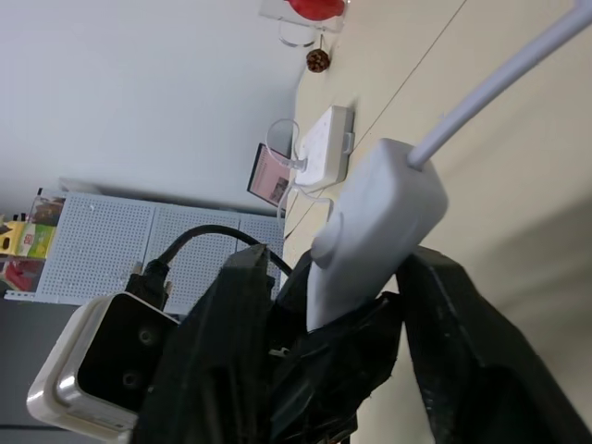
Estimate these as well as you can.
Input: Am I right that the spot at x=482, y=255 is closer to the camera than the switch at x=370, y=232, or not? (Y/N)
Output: N
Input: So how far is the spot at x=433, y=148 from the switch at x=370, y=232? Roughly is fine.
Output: 0.02 m
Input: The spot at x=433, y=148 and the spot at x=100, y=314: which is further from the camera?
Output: The spot at x=100, y=314
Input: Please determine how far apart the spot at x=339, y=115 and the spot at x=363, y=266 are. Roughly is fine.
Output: 0.35 m
